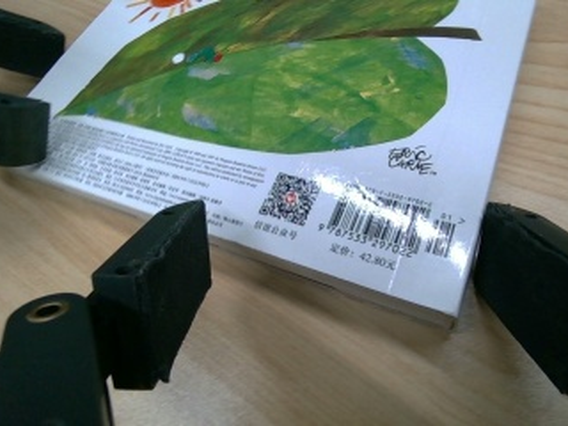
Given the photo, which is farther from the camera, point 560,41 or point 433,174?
point 560,41

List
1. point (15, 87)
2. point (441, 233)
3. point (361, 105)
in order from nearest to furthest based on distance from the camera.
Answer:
point (441, 233)
point (361, 105)
point (15, 87)

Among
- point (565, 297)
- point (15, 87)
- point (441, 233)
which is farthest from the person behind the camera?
point (15, 87)

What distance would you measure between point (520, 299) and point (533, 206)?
4.5cm

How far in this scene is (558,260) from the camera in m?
0.06

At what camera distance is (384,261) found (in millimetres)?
87

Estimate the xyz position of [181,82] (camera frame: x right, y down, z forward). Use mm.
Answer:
(-37, -47, 142)

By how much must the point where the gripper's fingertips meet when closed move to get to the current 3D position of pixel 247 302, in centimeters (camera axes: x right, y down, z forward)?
(-2.7, 2.0, 0.2)

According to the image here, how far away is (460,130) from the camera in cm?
9.7

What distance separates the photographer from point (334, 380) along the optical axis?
0.320 ft

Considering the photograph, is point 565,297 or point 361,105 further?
point 361,105

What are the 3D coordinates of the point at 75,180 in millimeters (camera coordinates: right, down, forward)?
(-72, -11, 139)

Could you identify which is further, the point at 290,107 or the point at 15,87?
the point at 15,87

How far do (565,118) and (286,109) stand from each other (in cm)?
8.9

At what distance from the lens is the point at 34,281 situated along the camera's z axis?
0.442ft

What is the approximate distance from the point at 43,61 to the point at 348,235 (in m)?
0.17

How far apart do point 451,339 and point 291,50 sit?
0.345 feet

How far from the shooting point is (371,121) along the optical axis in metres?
0.10

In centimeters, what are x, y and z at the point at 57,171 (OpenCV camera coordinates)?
(-8.2, -1.5, 14.5)

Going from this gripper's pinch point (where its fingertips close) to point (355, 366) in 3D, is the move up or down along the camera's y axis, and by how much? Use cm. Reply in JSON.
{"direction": "down", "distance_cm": 3.3}

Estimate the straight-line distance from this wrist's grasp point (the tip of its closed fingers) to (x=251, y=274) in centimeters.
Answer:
2.9

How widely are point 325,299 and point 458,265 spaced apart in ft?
0.13

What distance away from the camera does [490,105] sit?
0.10 metres

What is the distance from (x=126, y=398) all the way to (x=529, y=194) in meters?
0.13

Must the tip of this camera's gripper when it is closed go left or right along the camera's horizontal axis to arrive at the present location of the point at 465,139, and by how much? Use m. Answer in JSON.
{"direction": "right", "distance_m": 0.030}

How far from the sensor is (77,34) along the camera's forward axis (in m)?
0.20

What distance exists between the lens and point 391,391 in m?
0.09
